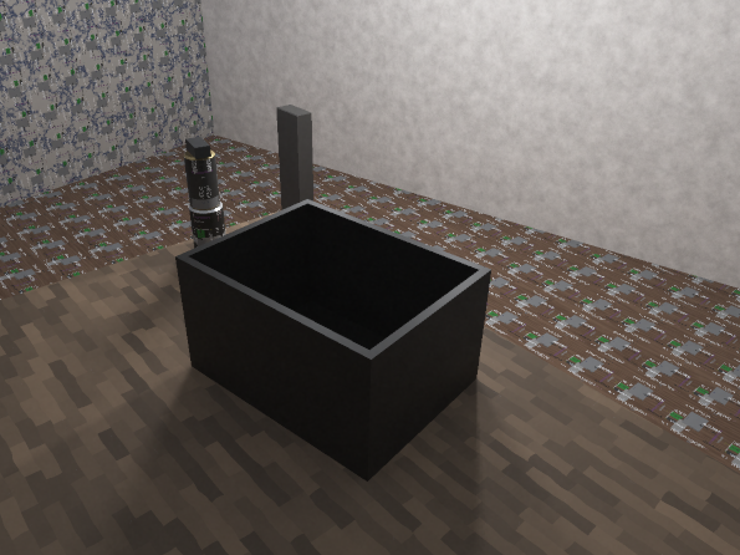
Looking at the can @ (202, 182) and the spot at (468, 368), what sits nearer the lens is the spot at (468, 368).
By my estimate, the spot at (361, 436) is 35.3 inches from the camera.
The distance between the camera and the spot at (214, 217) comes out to 56.8 inches.
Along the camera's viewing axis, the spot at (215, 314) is 40.1 inches out.
